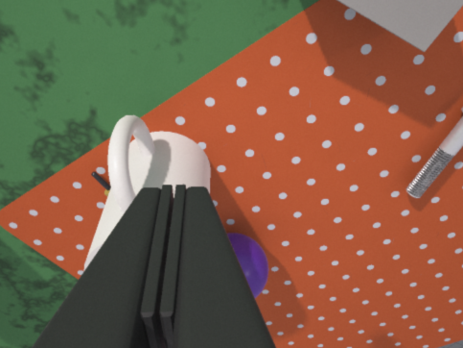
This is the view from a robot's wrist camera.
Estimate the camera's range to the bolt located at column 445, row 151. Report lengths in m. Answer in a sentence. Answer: From the viewpoint of this photo, the bolt located at column 445, row 151 is 0.267 m away.
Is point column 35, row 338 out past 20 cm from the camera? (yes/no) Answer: Yes.
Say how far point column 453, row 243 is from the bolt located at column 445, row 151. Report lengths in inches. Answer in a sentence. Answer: As the crow flies, point column 453, row 243 to the bolt located at column 445, row 151 is 4.7 in.
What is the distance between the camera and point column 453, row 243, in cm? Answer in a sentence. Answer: The range from the camera to point column 453, row 243 is 34.4 cm.
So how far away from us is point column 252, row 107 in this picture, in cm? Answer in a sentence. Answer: The distance from the camera to point column 252, row 107 is 25.7 cm.
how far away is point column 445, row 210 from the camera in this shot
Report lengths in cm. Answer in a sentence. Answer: The range from the camera to point column 445, row 210 is 32.0 cm.
